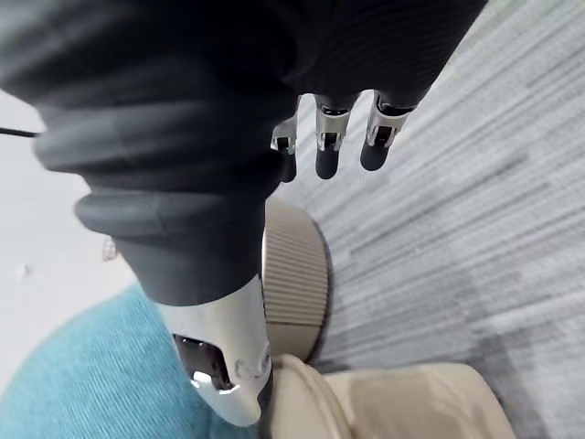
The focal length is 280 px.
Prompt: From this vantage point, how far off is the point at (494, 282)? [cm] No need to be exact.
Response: ~54 cm

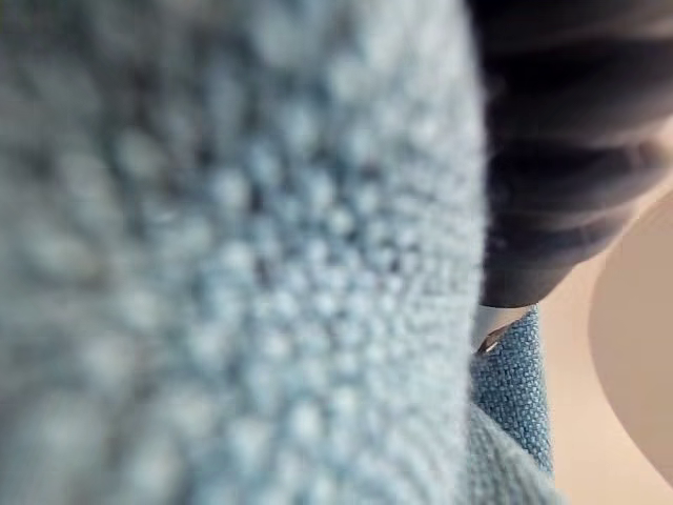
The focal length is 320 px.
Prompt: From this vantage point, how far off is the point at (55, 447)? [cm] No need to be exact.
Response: ~3 cm

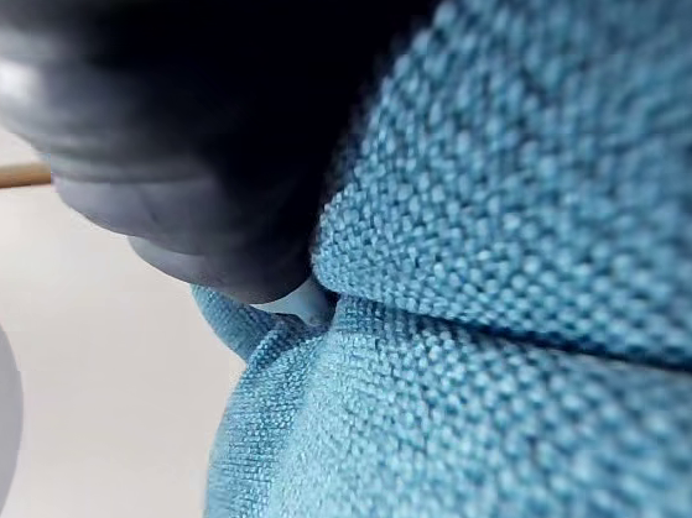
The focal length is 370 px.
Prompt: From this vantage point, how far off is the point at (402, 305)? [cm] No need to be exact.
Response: ~7 cm

